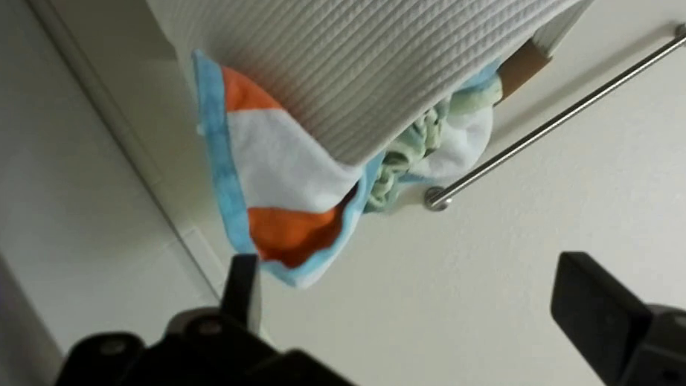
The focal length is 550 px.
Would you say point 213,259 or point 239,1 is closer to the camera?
point 239,1

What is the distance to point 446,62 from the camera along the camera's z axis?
0.427 metres

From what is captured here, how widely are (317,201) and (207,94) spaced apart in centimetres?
13.1

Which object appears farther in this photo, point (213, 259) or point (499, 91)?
point (213, 259)

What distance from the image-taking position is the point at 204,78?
1.529 ft

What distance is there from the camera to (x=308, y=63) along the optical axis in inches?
18.11

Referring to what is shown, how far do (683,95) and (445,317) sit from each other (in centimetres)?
62.4

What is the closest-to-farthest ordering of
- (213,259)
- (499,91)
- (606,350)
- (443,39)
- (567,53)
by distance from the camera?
(606,350) < (443,39) < (499,91) < (213,259) < (567,53)

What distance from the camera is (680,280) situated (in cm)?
106.0

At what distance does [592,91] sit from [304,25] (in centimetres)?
79.4

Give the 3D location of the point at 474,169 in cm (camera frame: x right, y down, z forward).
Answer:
(23.9, -4.1, 101.9)

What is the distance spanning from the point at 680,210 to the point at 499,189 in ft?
1.136

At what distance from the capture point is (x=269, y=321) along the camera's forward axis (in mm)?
977

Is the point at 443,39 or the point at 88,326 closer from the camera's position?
the point at 443,39

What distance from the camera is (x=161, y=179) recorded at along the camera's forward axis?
0.974 m

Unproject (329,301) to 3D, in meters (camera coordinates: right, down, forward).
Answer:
(-0.025, 0.201, 0.996)

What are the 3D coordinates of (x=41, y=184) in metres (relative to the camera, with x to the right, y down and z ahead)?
(-0.444, -0.012, 0.778)

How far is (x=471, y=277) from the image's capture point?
1025 millimetres

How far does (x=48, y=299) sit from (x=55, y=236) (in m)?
0.104

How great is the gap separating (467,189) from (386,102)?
0.631 metres

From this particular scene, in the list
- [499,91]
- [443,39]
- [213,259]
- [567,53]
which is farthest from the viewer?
[567,53]

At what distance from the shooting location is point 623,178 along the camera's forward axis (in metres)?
1.069

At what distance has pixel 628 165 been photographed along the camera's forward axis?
107.3cm
